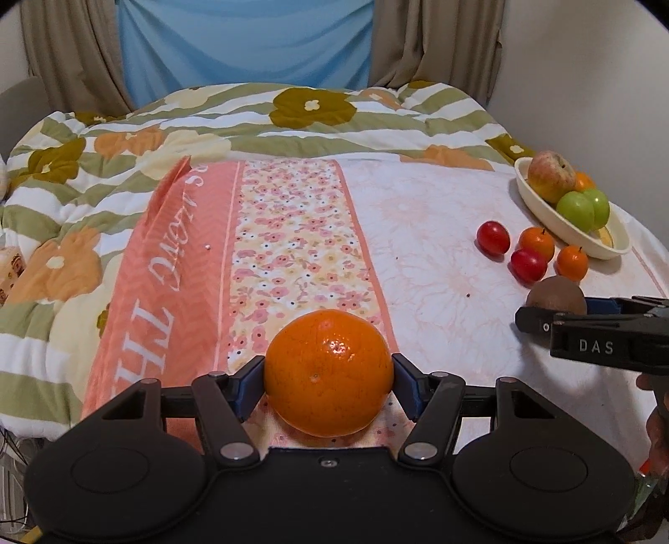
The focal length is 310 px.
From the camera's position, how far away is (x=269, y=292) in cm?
21.4

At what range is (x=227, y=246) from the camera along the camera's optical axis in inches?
9.59

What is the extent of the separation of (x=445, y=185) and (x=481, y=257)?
0.386ft

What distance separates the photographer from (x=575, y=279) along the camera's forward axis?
0.237 metres

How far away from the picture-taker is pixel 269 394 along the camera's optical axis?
0.134m

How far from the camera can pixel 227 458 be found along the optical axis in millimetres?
57

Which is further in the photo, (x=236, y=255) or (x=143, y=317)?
(x=236, y=255)

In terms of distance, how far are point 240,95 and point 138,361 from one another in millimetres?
1053

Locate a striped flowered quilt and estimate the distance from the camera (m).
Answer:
(250, 121), 0.804 m

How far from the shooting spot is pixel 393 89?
45.21 inches

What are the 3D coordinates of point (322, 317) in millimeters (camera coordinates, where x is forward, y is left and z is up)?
(138, 3, -12)

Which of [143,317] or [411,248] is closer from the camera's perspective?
[143,317]

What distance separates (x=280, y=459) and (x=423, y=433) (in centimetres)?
3.5

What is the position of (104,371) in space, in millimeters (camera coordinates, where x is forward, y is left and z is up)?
(113, 103, -37)

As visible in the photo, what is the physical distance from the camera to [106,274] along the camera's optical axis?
1.549ft

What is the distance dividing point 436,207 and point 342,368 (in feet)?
0.770

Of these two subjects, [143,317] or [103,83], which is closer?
[143,317]

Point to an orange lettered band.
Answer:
(167, 272)

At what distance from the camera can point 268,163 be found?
33.7cm
